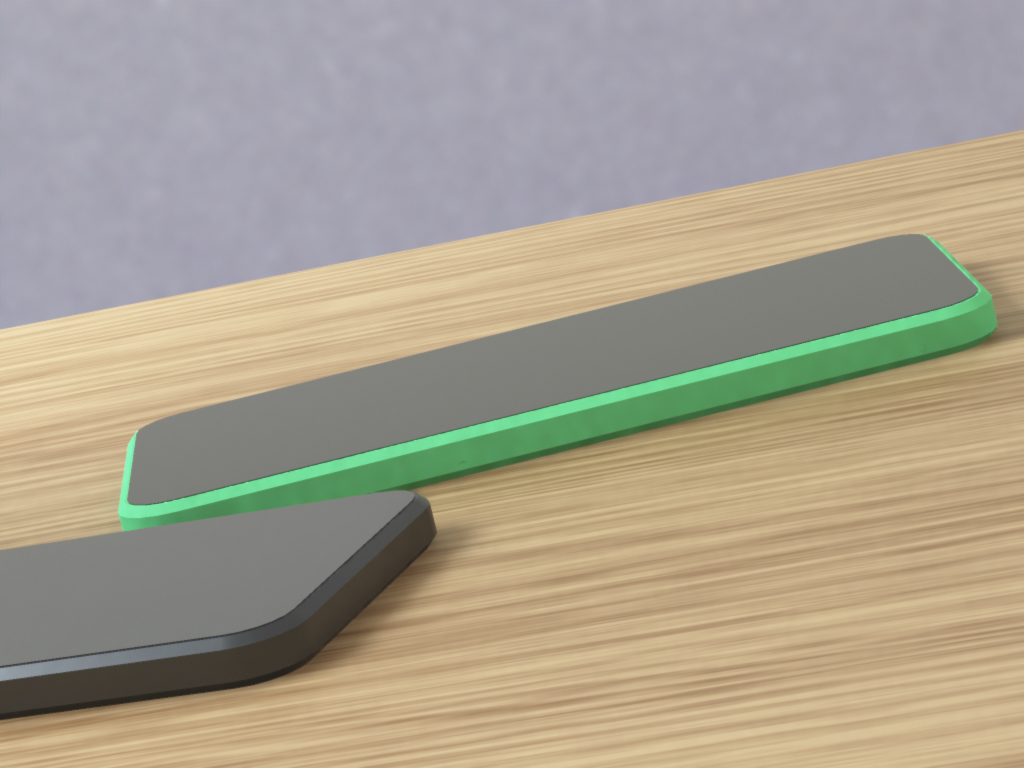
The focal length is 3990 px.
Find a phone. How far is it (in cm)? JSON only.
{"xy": [560, 383], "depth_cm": 68.9}
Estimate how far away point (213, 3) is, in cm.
429.2
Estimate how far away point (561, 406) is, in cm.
67.3
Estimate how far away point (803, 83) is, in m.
4.567
